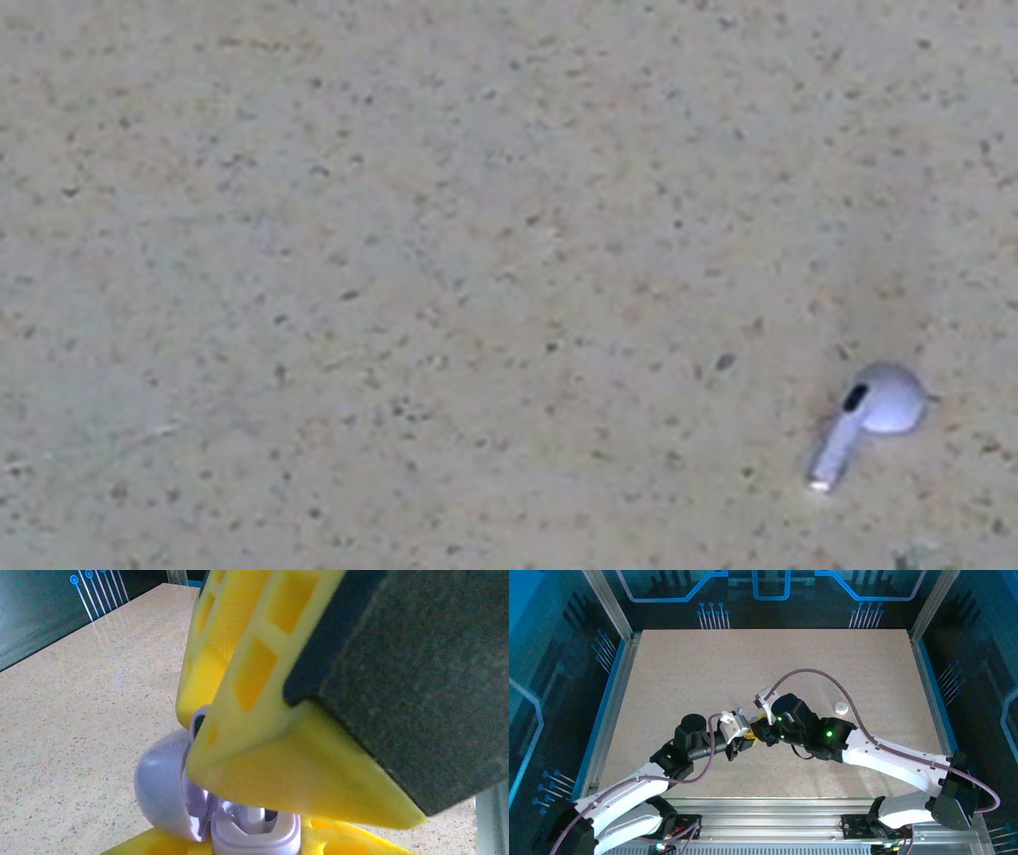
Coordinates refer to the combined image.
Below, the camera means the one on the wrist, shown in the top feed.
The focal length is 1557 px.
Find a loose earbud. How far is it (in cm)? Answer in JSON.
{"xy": [869, 425], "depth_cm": 34.1}
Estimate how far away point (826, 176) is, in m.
0.382
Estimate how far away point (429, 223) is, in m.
0.400
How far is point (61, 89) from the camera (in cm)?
44.9
